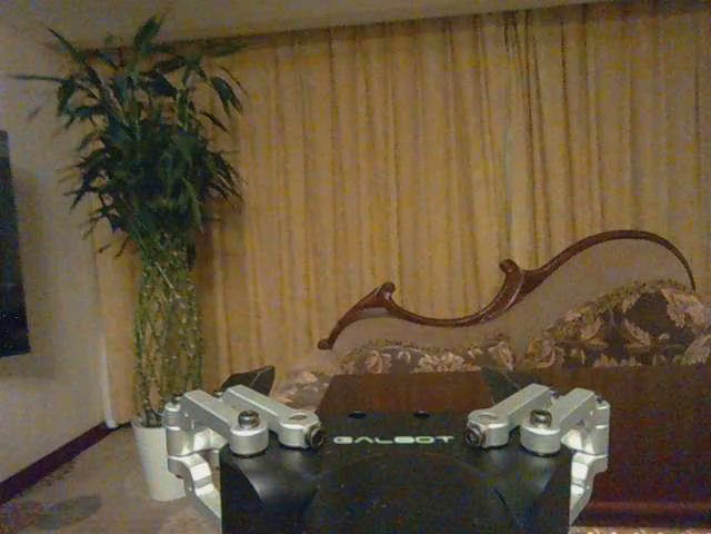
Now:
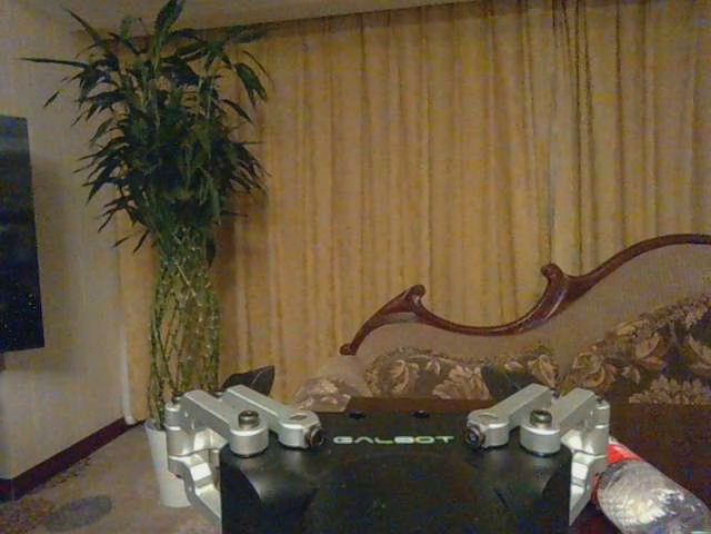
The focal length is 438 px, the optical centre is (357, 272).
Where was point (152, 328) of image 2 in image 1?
[137, 331]
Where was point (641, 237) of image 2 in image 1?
[587, 233]
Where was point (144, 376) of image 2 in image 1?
[127, 378]
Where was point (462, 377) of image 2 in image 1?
[430, 364]
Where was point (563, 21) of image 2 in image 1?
[514, 37]
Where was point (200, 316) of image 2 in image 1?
[183, 317]
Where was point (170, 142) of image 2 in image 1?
[151, 153]
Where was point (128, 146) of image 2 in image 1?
[109, 157]
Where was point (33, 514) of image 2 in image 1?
[24, 515]
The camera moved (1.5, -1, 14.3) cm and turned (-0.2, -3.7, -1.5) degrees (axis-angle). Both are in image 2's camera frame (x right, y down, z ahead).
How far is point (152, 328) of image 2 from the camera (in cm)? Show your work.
Same point in image 1: (137, 331)
Lens distortion: small
Without the rotation = (137, 331) rotated by (0.2, 3.7, 1.5) degrees = (170, 322)
Parallax in x = 170 − 152 = 18 px
Pixels from centre = 170 − 357 = -187 px
Depth = (focal length × move right − pixels from centre × move ahead) ÷ parallax = (438 × 1.5 − (-187) × 14.3) ÷ 18 = (657 − (-2674.1)) ÷ 18 = 3331.1 ÷ 18 = 185.1 cm
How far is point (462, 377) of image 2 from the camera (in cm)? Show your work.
Same point in image 1: (430, 364)
Lens distortion: small
Without the rotation = (430, 364) rotated by (0.2, 3.7, 1.5) degrees = (457, 366)
Parallax in y = 366 − 377 = -11 px
Pixels from centre = 366 − 272 = 94 px
Depth = (focal length × move down − pixels from centre × move ahead) ÷ parallax = (438 × (-1) − 94 × 14.3) ÷ (-11) = (-438 − 1344.2) ÷ (-11) = -1782.2 ÷ (-11) = 162.0 cm
